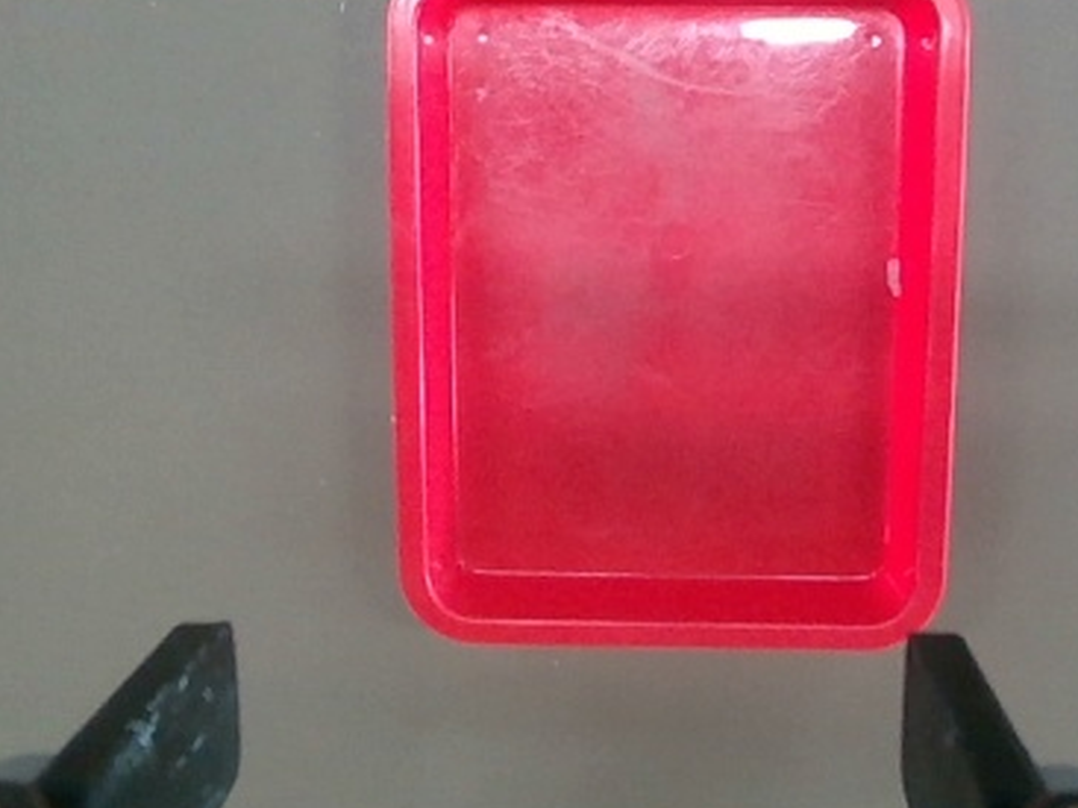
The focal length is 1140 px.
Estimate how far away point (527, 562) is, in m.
0.578
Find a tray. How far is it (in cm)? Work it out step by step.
Pixel: (418, 298)
Edge pixels: (392, 299), (959, 299)
Apparent size = 959 - 392 = 567 px
Actual size ≈ 26.7 cm
Depth = focal length * actual size / apparent size = 1140 * 26.7 / 567 = 53.7 cm
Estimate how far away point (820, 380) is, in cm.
56.3
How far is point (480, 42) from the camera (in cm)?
54.6
